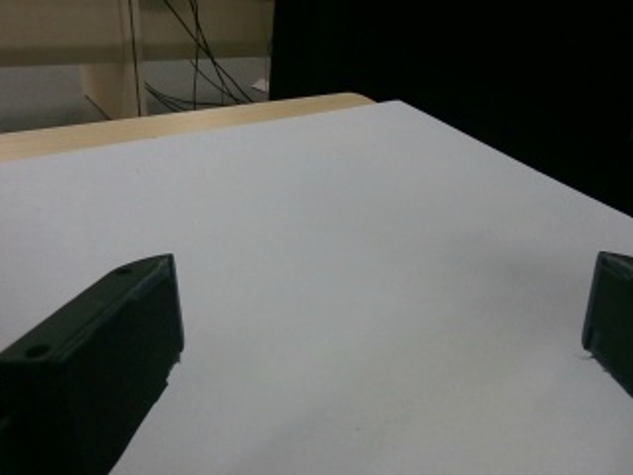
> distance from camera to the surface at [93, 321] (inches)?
2.7
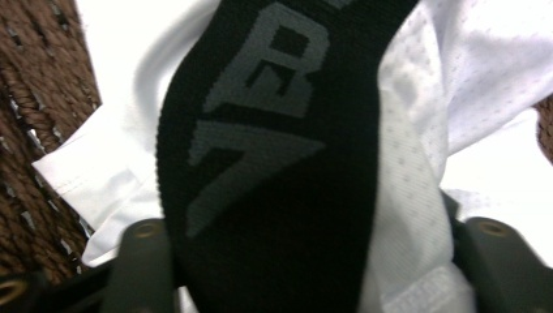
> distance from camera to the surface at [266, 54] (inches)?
2.9
